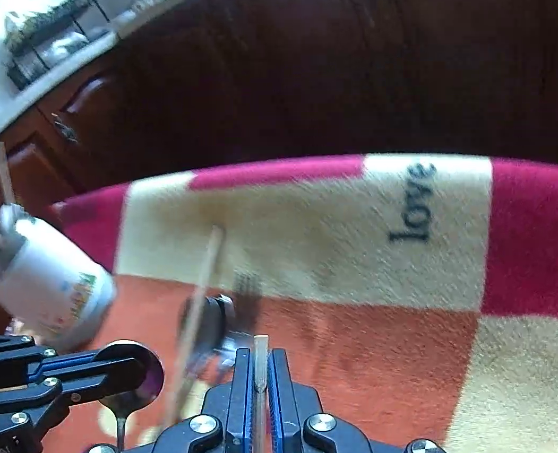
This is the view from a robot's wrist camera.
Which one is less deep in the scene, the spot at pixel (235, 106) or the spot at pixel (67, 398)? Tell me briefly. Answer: The spot at pixel (67, 398), it seems.
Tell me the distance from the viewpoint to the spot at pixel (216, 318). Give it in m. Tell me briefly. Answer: Roughly 0.225 meters.
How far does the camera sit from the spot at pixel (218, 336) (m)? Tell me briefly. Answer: Close to 0.221 meters.
